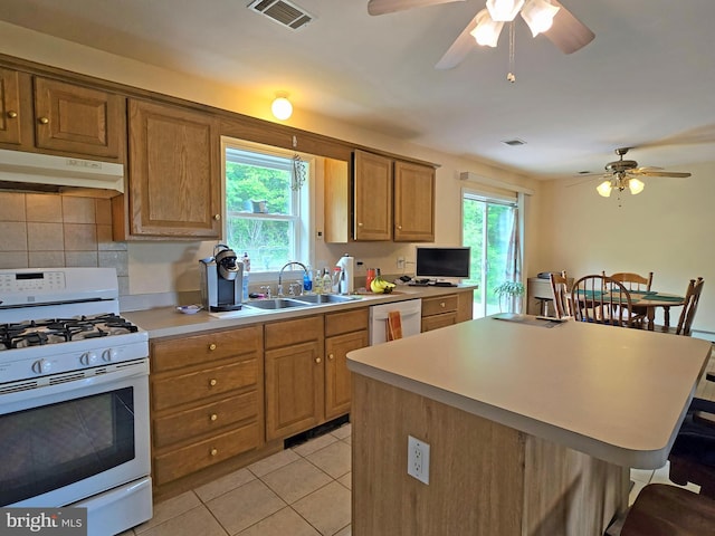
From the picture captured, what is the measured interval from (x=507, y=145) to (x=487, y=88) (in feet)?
5.54

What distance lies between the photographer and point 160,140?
7.09ft

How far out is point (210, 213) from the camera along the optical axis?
2383mm

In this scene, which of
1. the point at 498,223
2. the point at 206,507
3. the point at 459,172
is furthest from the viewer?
the point at 498,223

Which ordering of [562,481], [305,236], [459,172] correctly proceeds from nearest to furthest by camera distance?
[562,481] → [305,236] → [459,172]

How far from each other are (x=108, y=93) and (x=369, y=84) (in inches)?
58.9

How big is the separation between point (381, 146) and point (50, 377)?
10.1 feet

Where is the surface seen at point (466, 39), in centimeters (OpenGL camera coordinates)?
(44, 93, -158)

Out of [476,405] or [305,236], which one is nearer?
[476,405]

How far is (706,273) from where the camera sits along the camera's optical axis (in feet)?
16.4

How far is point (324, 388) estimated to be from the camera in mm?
2623

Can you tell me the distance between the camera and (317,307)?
2545 millimetres

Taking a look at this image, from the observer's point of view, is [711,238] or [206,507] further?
[711,238]

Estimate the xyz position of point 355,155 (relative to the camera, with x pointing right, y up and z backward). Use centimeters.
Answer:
(-1, 92, -321)

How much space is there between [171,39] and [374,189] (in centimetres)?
181

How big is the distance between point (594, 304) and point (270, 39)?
11.8 feet

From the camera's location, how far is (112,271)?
83.7 inches

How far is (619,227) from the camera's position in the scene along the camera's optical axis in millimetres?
5688

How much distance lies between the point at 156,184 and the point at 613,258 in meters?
6.09

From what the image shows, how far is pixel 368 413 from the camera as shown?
1209 millimetres

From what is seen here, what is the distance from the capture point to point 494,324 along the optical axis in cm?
188

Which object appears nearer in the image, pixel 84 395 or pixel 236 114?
pixel 84 395

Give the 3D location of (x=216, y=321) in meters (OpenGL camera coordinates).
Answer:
(-0.75, -0.28, -2.07)
